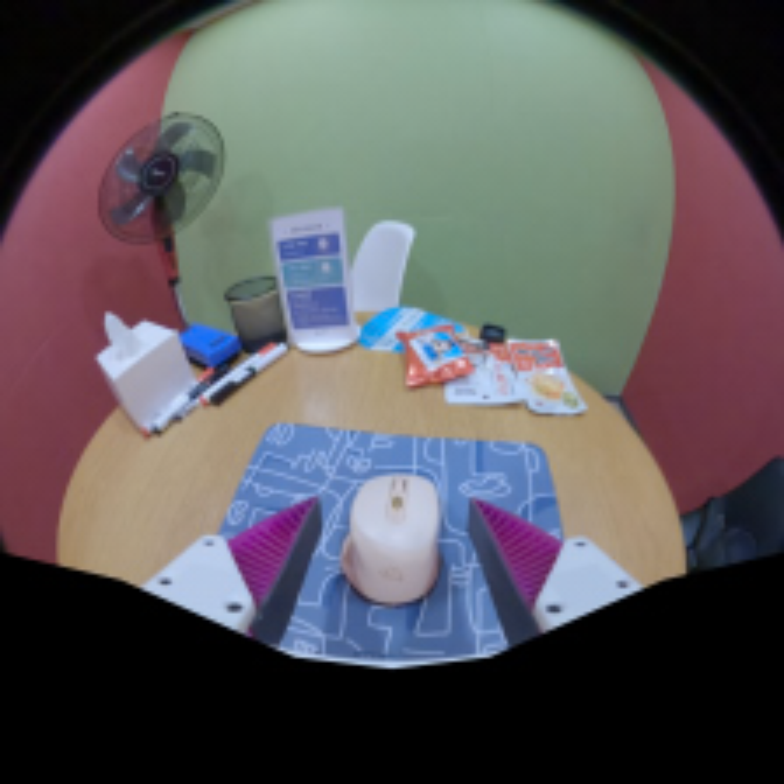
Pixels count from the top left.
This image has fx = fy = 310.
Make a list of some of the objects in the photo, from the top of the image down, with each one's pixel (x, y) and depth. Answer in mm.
1. white plastic chair: [379, 264]; 824 mm
2. white sign stand: [313, 264]; 375 mm
3. dark cylindrical cup: [253, 306]; 410 mm
4. blue wipes packet: [379, 334]; 474 mm
5. blue box: [204, 344]; 397 mm
6. marker pen: [271, 351]; 423 mm
7. orange snack packet: [432, 355]; 387 mm
8. white tissue box: [145, 379]; 294 mm
9. marker pen: [187, 400]; 341 mm
10. blue patterned mat: [292, 463]; 285 mm
11. beige computer mouse: [390, 551]; 178 mm

